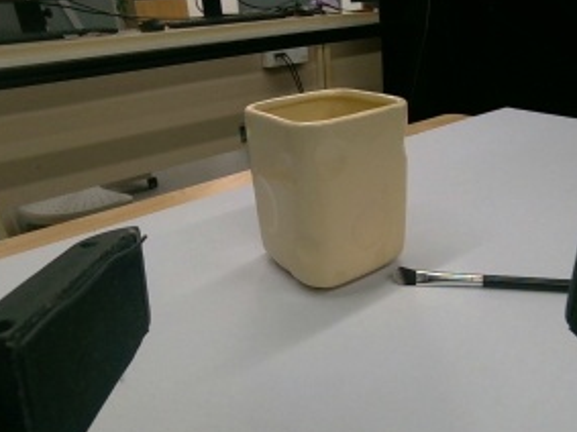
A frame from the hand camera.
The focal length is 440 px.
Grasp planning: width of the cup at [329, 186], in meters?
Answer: 0.097 meters
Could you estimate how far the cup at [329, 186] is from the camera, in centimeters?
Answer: 24.5 centimeters
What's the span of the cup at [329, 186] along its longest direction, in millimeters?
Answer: 137 millimeters
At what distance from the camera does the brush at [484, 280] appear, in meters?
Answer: 0.273 meters
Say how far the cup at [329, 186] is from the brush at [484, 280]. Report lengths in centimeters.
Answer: 11.5 centimeters
